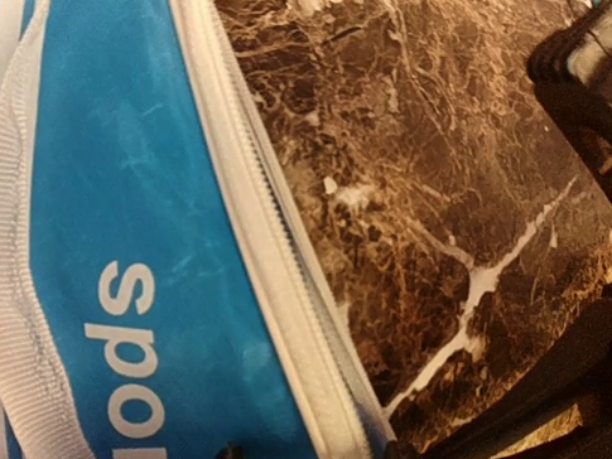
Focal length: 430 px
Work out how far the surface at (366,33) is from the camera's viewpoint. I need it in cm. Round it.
17 centimeters
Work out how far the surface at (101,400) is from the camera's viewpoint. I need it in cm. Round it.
9 centimeters
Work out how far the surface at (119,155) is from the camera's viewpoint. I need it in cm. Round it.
10 centimeters
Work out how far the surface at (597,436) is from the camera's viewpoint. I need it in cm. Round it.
7 centimeters
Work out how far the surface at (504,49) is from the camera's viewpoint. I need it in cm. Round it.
20 centimeters
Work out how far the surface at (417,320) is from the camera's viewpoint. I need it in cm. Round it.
15 centimeters
